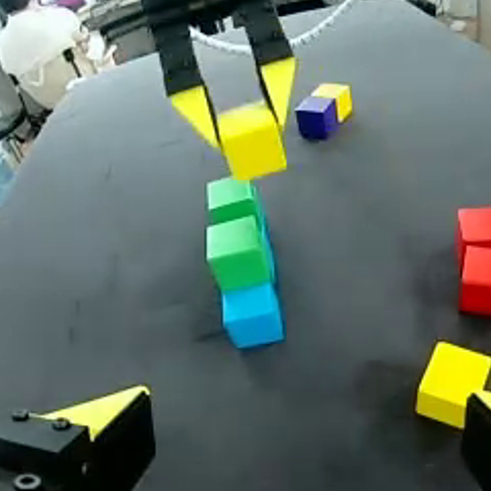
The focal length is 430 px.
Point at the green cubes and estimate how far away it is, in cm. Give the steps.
Location: (236, 252)
Endpoints: (230, 219), (243, 287)
Size in pixels = sqrt((243 - 230)^2 + (287 - 219)^2) = 69 px
Physical size ≈ 4.1 cm
Depth = focal length * physical size / size in pixels = 430 * 4.1 / 69 = 25.6 cm
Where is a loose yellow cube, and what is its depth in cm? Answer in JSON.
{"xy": [453, 383], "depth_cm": 19.4}
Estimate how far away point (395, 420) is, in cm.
21.5
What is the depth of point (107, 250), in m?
0.354
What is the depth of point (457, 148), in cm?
37.6
